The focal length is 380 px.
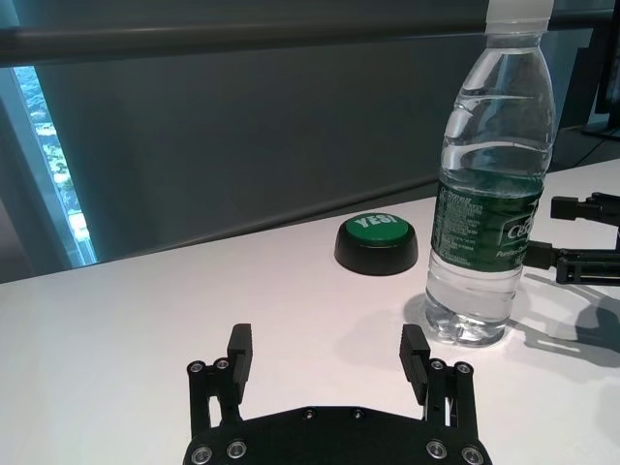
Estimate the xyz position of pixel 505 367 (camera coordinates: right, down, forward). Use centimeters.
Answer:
(13.3, 9.1, 25.3)

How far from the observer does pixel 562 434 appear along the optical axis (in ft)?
0.687

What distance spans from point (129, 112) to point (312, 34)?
326 mm

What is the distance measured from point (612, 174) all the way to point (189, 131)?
2.231 ft

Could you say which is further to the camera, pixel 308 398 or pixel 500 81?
pixel 308 398

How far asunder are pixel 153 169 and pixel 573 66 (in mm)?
1090

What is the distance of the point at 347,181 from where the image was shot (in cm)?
83.7

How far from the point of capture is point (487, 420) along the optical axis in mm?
219

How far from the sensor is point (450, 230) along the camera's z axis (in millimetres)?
242

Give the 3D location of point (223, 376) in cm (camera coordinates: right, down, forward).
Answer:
(-3.0, 5.2, 13.5)

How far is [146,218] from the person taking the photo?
0.690 m

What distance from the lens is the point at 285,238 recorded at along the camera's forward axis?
437 mm

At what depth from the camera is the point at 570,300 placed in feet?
1.026

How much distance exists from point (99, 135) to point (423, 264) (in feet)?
1.785

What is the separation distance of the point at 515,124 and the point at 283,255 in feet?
0.852

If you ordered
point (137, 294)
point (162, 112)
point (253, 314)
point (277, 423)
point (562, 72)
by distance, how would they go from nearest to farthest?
1. point (277, 423)
2. point (253, 314)
3. point (137, 294)
4. point (162, 112)
5. point (562, 72)

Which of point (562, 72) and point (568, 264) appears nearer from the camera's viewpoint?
point (568, 264)

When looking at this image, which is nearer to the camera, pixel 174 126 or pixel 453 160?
pixel 453 160

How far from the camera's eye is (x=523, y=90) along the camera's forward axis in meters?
0.195

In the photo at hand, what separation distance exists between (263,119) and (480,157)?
1.756 ft

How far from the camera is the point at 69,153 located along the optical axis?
60.9 centimetres

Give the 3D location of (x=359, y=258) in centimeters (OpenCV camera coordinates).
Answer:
(5.0, 2.5, 36.1)

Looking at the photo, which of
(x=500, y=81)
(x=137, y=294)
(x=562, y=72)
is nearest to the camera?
(x=500, y=81)
